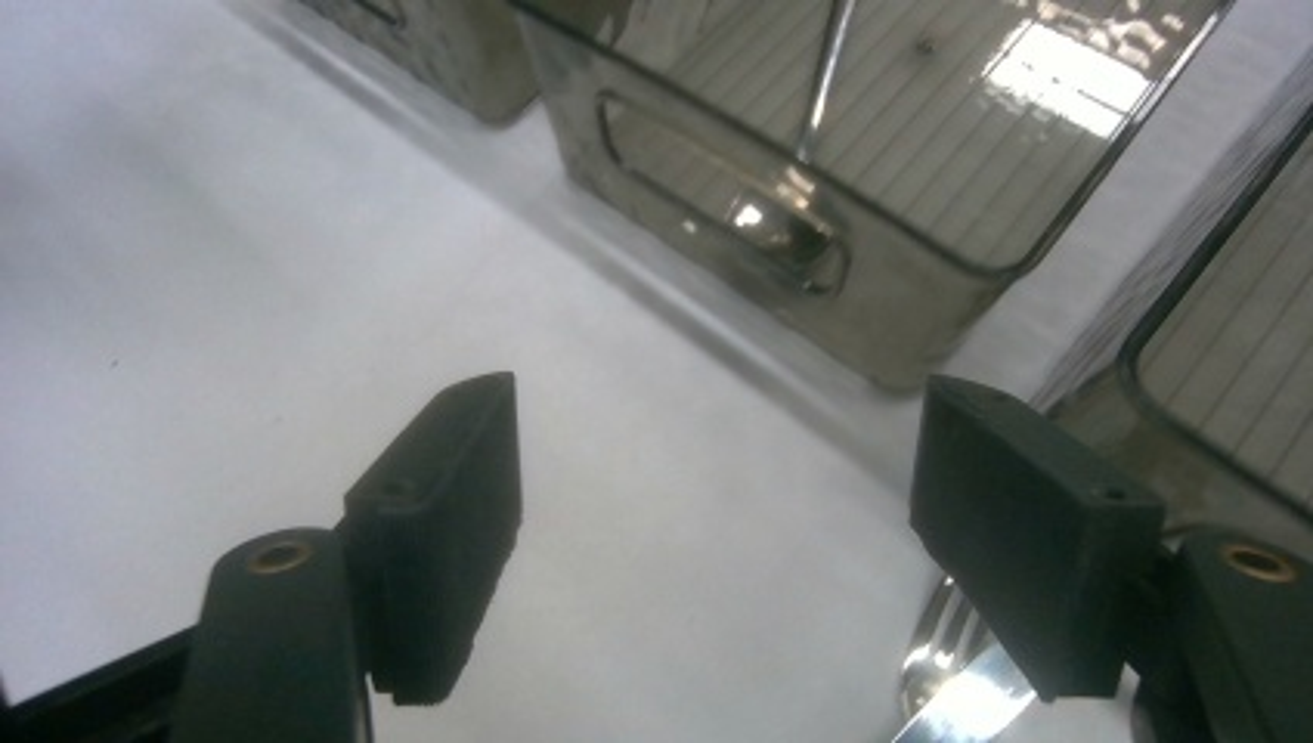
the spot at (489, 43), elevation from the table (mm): 37
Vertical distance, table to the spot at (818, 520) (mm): 0
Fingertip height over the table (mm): 94
